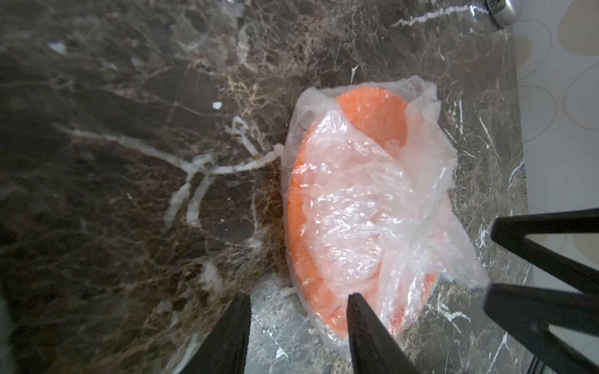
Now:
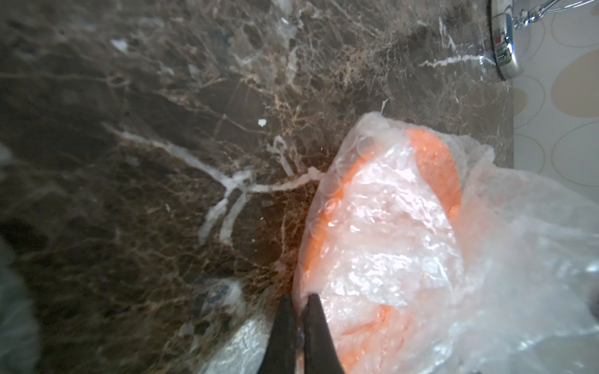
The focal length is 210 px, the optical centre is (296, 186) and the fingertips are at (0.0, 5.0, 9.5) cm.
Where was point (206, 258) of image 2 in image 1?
[176, 240]
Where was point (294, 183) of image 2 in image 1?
[260, 161]
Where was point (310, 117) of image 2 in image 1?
[269, 94]
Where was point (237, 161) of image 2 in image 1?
[195, 146]
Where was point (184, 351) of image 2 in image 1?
[165, 326]
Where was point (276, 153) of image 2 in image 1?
[237, 133]
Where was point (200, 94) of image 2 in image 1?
[147, 85]
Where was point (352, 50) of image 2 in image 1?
[310, 19]
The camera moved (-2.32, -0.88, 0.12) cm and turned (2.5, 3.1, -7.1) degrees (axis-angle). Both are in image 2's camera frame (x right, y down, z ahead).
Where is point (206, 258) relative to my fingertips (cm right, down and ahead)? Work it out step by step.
Match in image 1: (176, 240)
Lens distortion: small
Corrected for the turn = (176, 240) rotated by (-2.5, -3.1, 7.1) degrees = (152, 235)
Parallax in x = 152 - 206 = -54 px
Pixels from centre = 152 - 296 = -144 px
Depth = (focal length * move right - pixels from centre * move ahead) / parallax = (210 * (-2.32) - (-144) * 0.12) / (-54) = (-487.2 - (-17.28)) / (-54) = -469.92 / (-54) = 8.7 cm
Right of the camera: about -3.7 cm
Down from the camera: about 2.8 cm
From the fingertips = (right, down, depth) - fingertips = (-3.7, 2.8, 8.7) - (0.0, 5.0, 9.5) = (-3.7, -2.2, -0.8) cm
Between the fingers? no
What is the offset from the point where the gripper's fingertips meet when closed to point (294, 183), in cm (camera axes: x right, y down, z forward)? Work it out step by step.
Match in image 1: (260, 161)
Lens distortion: small
Corrected for the turn = (260, 161) rotated by (-2.5, -3.1, 7.1) degrees = (251, 165)
Parallax in x = 251 - 294 = -43 px
Pixels from centre = 251 - 296 = -45 px
Depth = (focal length * move right - pixels from centre * move ahead) / parallax = (210 * (-2.32) - (-45) * 0.12) / (-43) = (-487.2 - (-5.4)) / (-43) = -481.8 / (-43) = 11.2 cm
Right of the camera = (x - centre x) * depth / focal length = (294 - 296) * 11.2 / 210 = -0.1 cm
Down from the camera = (y - centre y) * depth / focal length = (183 - 186) * 11.2 / 210 = -0.2 cm
From the fingertips = (right, down, depth) - fingertips = (-0.1, -0.2, 11.2) - (0.0, 5.0, 9.5) = (-0.1, -5.2, 1.7) cm
Between the fingers? no
